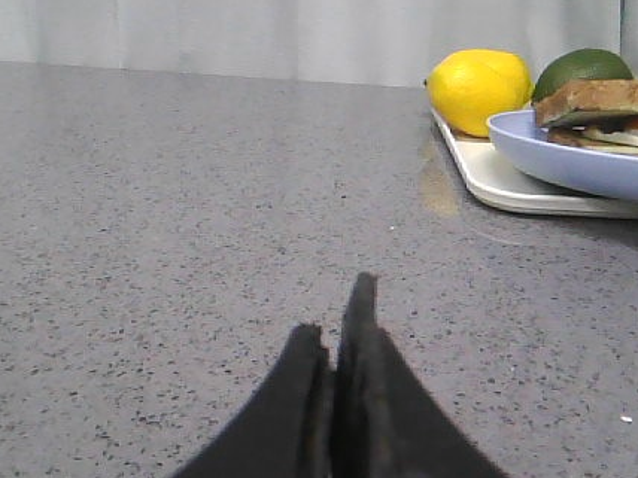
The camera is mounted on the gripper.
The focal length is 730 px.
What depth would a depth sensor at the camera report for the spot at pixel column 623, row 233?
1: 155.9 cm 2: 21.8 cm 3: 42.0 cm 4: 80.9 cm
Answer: 3
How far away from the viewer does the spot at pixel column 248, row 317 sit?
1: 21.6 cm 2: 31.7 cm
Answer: 2
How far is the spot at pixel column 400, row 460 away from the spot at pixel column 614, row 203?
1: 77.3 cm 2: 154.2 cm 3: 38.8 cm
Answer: 3
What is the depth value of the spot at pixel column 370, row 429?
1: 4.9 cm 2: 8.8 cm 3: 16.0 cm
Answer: 2
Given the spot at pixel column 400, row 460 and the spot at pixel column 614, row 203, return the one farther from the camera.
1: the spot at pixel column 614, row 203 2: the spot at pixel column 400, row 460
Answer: 1
